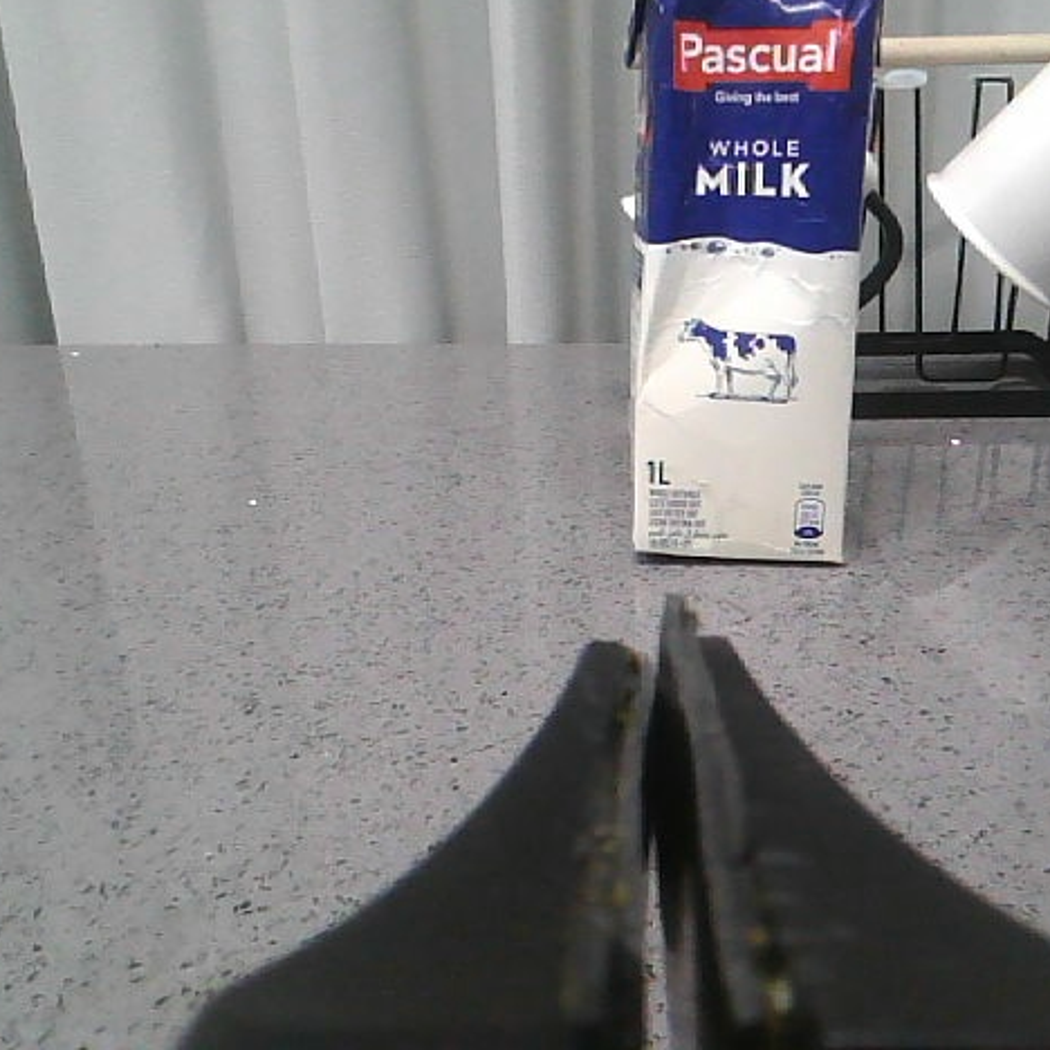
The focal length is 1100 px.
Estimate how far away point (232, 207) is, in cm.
70.7
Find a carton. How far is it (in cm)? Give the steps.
Position in the image: (754, 95)
Endpoints: (637, 255), (859, 270)
Apparent span = √((859 - 637)² + (270 - 255)²) = 223 px
Physical span ≈ 7.1 cm
Distance from the camera = focal length × physical span / apparent span = 1100 × 7.1 / 223 = 35.0 cm
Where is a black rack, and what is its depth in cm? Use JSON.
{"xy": [999, 371], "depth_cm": 59.5}
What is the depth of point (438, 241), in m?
0.71
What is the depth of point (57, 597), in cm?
37.7
